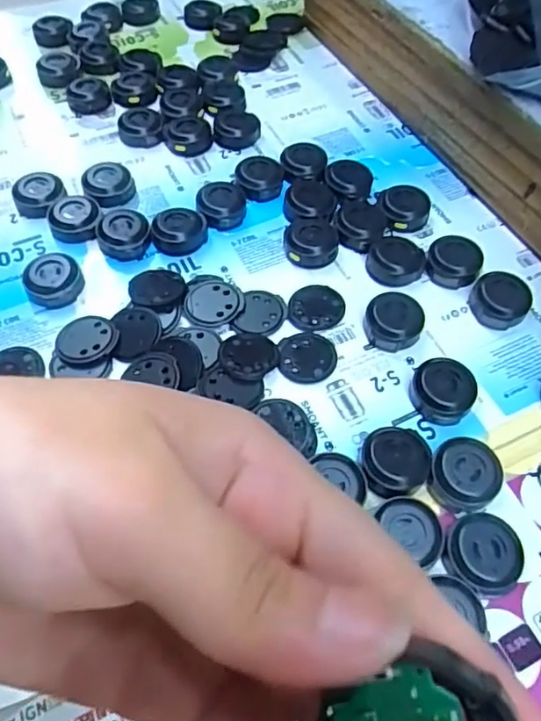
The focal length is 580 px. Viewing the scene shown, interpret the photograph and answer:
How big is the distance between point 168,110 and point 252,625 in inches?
14.56

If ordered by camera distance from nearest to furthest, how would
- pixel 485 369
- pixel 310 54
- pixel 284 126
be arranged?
pixel 485 369 < pixel 284 126 < pixel 310 54

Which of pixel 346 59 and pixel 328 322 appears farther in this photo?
pixel 346 59

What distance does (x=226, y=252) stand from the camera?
12.96 inches

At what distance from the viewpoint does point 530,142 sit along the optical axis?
0.982 feet

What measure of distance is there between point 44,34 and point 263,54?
17.3 cm

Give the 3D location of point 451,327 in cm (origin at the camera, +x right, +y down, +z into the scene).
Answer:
(9.6, -1.8, 30.2)

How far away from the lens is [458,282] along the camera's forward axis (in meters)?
0.309

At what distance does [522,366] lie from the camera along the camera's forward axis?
28.7 centimetres

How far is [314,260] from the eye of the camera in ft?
1.047

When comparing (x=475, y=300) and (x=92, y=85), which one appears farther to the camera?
(x=92, y=85)

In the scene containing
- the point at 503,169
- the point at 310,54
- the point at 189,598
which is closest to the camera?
the point at 189,598

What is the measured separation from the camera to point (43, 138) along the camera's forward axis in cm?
39.3

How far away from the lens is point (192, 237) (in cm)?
32.2

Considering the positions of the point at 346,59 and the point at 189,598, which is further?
the point at 346,59

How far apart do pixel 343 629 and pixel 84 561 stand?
0.040 meters

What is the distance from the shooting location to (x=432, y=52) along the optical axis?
0.336 meters

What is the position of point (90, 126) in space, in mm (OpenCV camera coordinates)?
(-126, -164, 396)

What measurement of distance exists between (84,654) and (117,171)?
29.8 cm

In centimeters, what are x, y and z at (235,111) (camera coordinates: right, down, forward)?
(-2.3, -16.9, 38.4)

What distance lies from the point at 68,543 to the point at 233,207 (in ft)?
0.895

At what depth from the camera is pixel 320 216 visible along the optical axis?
0.330 meters

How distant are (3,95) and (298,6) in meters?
0.250
